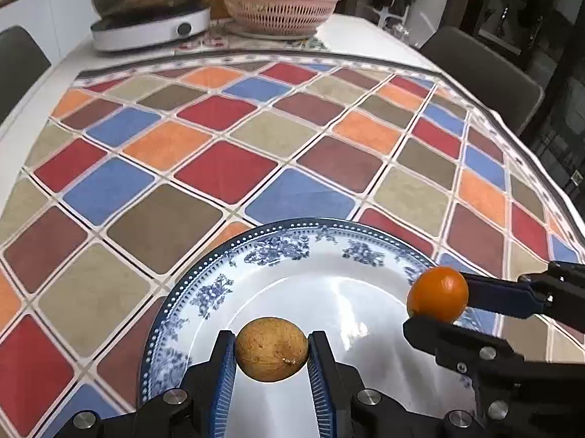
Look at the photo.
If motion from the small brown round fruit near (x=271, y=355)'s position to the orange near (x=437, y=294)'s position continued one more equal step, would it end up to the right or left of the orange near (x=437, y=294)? right
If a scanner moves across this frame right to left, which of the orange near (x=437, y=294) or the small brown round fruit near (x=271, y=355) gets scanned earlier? the orange
